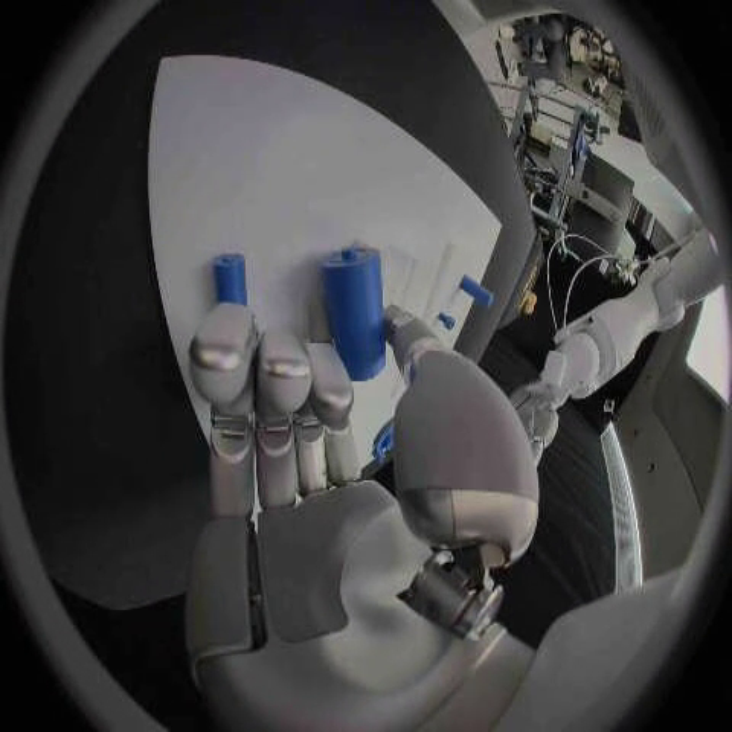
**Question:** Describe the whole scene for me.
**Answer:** A grey robotic hand reaches over a white surface holding several blue parts, including a thick cylinder near its fingers and thumb. Another robotic arm is visible on the right, and a cluttered area with equipment and cables fills the upper right. The round, dark-edged view suggests a wide-angle lens.

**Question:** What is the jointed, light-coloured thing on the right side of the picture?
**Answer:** A robotic arm

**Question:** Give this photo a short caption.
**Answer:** Robot hand over blue cylindrical parts

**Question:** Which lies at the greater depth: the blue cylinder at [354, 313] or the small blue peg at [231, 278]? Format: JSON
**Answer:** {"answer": "blue cylinder"}

